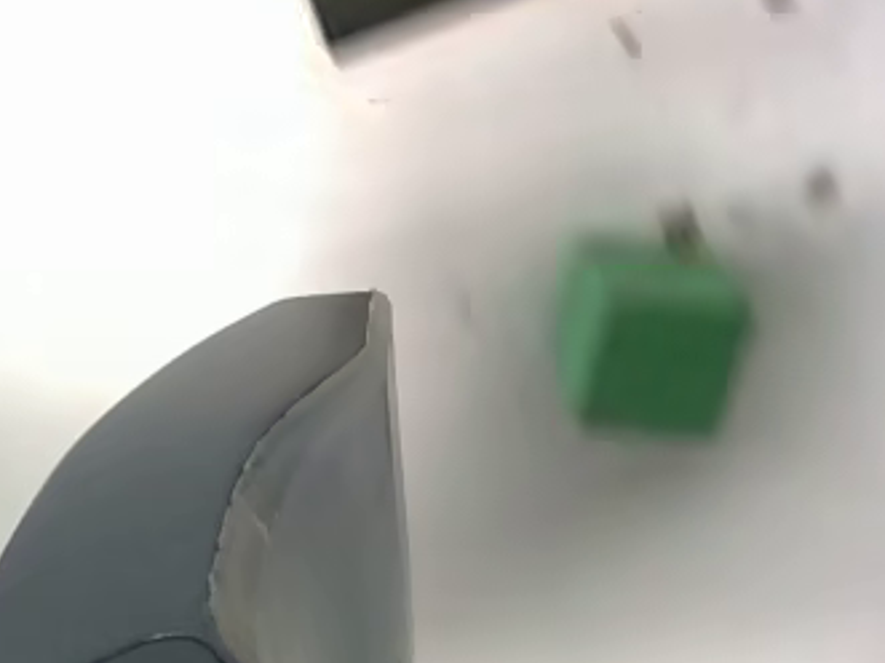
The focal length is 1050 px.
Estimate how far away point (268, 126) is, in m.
0.27
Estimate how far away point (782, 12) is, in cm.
26.4
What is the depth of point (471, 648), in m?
0.37
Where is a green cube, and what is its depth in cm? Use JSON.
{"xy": [656, 319], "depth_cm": 25.9}
